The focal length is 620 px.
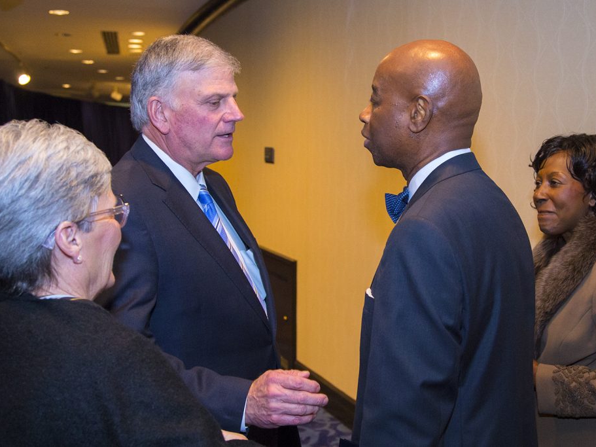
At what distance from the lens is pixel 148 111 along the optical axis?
186 centimetres

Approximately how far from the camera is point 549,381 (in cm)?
201

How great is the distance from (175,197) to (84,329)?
29.6 inches

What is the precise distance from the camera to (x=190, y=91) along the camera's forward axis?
6.09 feet

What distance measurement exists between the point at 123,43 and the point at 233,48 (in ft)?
13.1

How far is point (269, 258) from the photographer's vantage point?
508 centimetres

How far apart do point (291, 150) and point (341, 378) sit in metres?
1.71

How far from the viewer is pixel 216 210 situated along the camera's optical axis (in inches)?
78.3

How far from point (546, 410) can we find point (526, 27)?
5.05 ft

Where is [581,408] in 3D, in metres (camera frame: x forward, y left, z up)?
(1.96, -0.91, -0.59)

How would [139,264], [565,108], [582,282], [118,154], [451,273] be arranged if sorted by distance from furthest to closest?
[118,154], [565,108], [582,282], [139,264], [451,273]

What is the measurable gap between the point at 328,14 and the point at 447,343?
3207 mm

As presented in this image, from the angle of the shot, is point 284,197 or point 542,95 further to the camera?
point 284,197

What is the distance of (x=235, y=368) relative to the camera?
70.4 inches

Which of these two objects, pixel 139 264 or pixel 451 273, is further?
pixel 139 264

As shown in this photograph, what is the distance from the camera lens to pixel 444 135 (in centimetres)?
151

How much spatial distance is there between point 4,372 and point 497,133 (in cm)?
232

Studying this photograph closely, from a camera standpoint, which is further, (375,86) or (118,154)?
(118,154)

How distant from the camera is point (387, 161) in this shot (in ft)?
5.39

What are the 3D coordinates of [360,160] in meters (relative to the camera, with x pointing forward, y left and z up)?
(3.74, -0.38, 0.38)

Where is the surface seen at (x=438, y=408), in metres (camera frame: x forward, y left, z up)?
(1.37, -0.31, -0.41)

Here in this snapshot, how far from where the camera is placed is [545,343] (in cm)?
211

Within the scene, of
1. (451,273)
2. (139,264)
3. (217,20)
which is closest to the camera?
(451,273)
